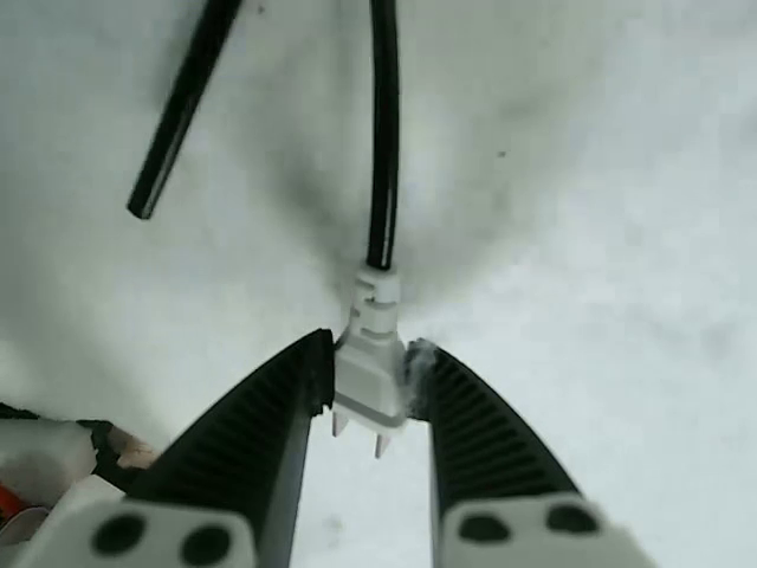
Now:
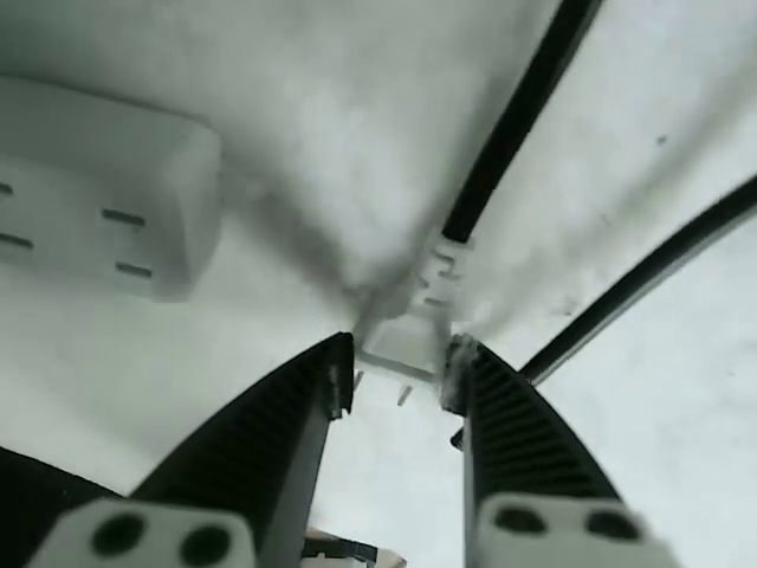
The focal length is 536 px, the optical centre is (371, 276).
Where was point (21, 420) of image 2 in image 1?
out of view
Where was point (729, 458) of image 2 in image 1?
[541, 336]
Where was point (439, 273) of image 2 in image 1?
moved
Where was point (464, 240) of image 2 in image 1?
moved
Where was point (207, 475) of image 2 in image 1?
on the gripper
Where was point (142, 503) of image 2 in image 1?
on the gripper
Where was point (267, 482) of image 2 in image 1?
on the gripper
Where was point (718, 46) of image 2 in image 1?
out of view
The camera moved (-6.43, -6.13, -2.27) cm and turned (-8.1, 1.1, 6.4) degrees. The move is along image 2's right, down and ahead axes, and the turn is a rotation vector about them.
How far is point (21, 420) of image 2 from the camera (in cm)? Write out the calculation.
Same point in image 1: out of view, so can't triangulate
Estimated depth ≈ 19.6 cm
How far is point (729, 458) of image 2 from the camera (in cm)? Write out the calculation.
Same point in image 1: (541, 336)
Lens distortion: small
With the camera's turn undone = (541, 336) rotated by (8.1, -1.1, -6.4) degrees = (531, 241)
Disparity in y = 241 - 458 = -217 px
Pixels from centre = 241 - 276 = -35 px
Depth = (focal length × move down - pixels from centre × move ahead) / disparity = (536 × (-6.13) - (-35) × (-2.27)) / (-217) = (-3285.68 - 79.45) / (-217) = -3365.13 / (-217) = 15.5 cm
